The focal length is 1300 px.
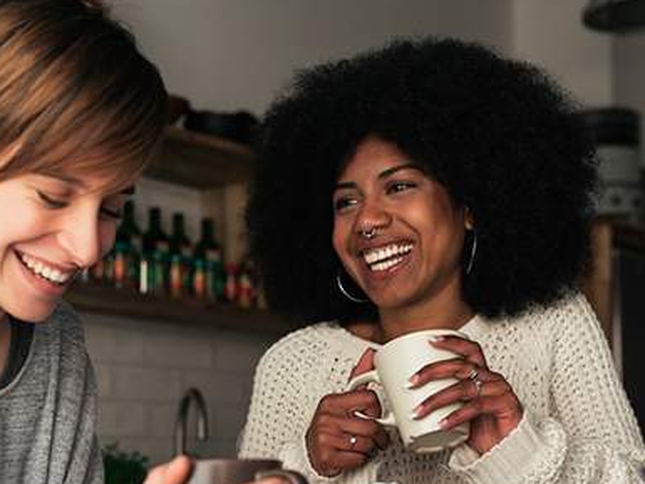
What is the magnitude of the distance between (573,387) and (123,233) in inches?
74.7

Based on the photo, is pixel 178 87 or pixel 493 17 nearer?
pixel 178 87

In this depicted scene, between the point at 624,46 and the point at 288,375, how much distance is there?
4474 mm

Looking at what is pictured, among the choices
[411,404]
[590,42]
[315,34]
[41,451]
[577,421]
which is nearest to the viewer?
[41,451]

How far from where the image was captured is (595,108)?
19.2ft

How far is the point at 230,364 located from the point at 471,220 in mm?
2201

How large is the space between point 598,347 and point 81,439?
950mm

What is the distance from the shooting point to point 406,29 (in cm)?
558

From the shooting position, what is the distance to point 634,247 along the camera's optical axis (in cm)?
563

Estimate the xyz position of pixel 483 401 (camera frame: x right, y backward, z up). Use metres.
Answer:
(0.20, -1.68, -0.20)

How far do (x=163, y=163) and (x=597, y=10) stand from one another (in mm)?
1650

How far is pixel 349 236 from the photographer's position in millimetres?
2103

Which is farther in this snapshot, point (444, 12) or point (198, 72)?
point (444, 12)

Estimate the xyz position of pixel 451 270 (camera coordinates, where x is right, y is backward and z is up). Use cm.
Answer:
(21, -219, -5)

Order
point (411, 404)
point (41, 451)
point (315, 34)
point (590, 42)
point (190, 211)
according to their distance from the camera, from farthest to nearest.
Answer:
point (590, 42), point (315, 34), point (190, 211), point (411, 404), point (41, 451)

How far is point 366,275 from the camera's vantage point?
2092 millimetres

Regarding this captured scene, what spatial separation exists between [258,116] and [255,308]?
33.0 inches

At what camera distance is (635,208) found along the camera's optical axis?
5.30 m

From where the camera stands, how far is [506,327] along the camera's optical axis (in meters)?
2.14

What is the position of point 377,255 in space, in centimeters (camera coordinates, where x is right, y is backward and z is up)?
(9, -208, -2)

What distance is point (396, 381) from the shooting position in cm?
164

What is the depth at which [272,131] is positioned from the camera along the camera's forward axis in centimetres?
246

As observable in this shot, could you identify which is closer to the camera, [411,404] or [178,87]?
[411,404]
